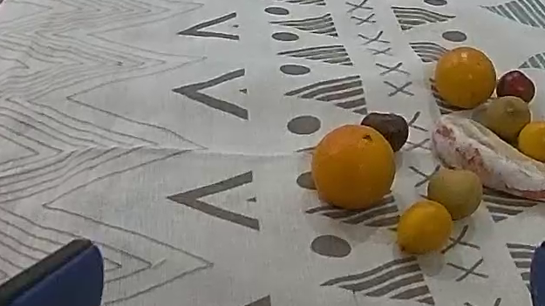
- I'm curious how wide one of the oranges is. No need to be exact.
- 4 cm.
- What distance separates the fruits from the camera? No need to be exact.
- 31 cm.
